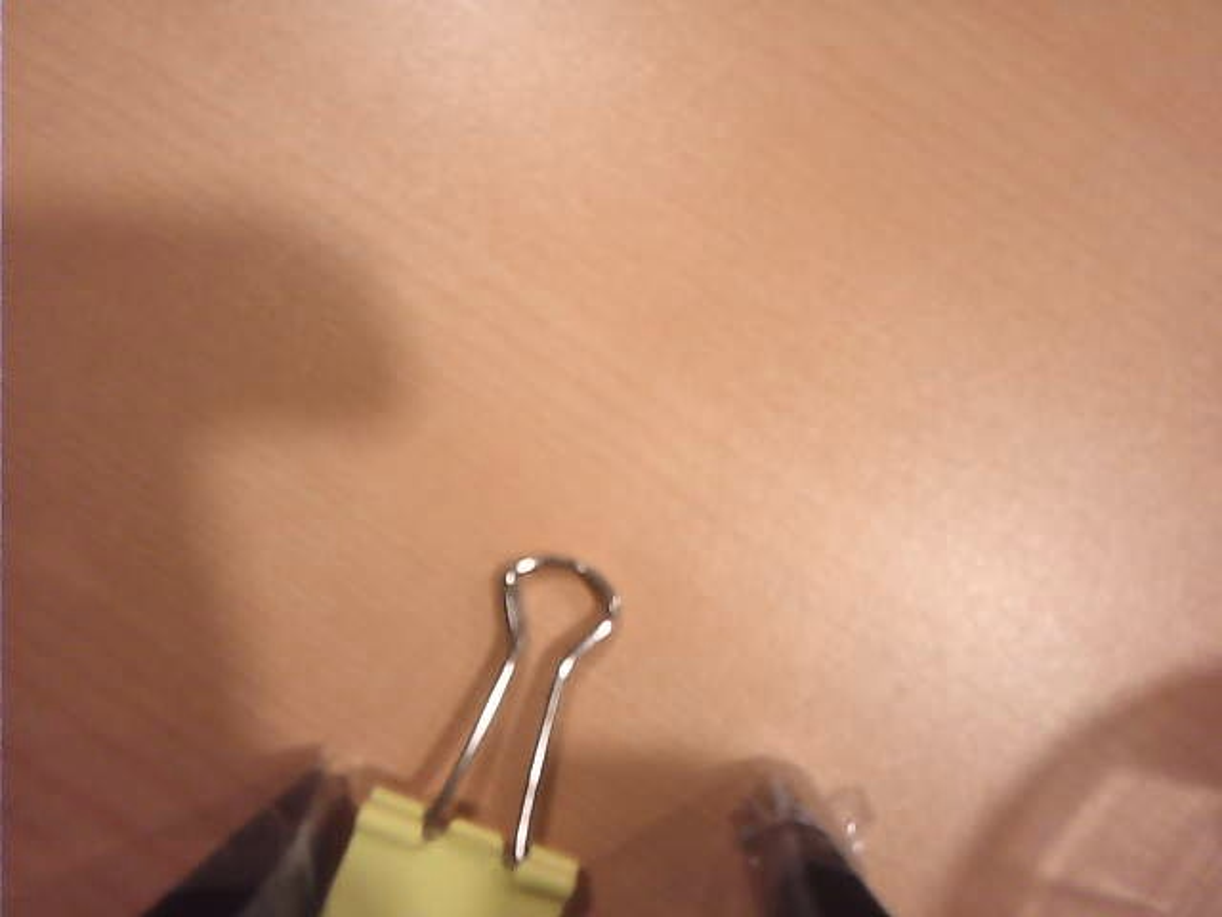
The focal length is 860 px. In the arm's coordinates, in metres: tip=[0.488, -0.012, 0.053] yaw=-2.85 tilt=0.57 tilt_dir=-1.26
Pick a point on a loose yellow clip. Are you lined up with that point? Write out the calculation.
Loose yellow clip: pixel (468, 870)
Spot straight below the gripper: (544, 801)
Error right in the image ≈ -0.007 m
Error up in the image ≈ -0.007 m
Image right, in the arm's axes = (cos(yaw), sin(yaw)) = (cos(-2.85), sin(-2.85)) = (-0.958, -0.287)
Image up, in the arm's axes = (-sin(yaw), cos(yaw)) = (0.287, -0.958)
Move = error right * image right + error up * image up = -0.007 * (-0.958, -0.287) + (-0.007) * (0.287, -0.958) = (0.005, 0.009) m
Goal = tip + move = (0.488, -0.012) + (0.005, 0.009) = (0.493, -0.003) m
Distance to move = sqrt(0.005^2 + 0.009^2) = 0.010 m
Lined up (within 0.02 m)? 0.010 < 0.02, so yes
